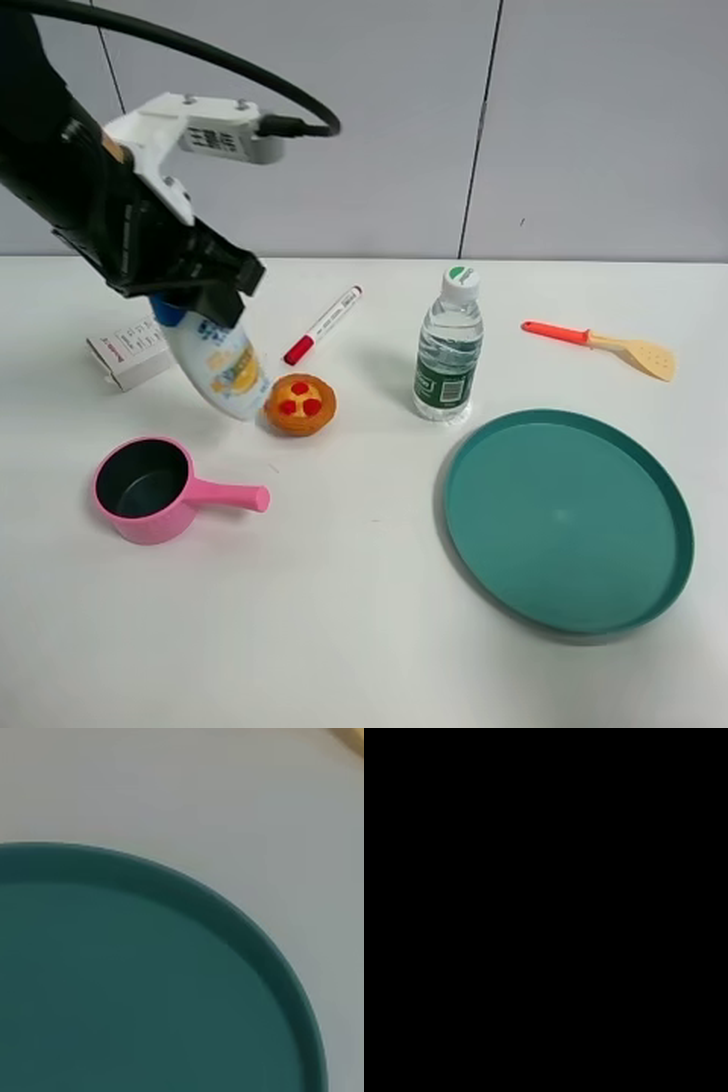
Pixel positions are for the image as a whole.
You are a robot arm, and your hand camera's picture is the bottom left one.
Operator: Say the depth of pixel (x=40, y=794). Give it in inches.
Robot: around 20.1 in
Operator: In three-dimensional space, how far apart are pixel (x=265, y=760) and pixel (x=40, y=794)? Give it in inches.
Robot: around 4.0 in
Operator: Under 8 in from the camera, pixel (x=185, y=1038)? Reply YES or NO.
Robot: NO
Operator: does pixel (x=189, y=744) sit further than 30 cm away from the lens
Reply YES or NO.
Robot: YES
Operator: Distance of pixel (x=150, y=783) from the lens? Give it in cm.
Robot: around 51.5 cm
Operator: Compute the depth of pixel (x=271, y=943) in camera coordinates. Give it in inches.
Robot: around 16.9 in
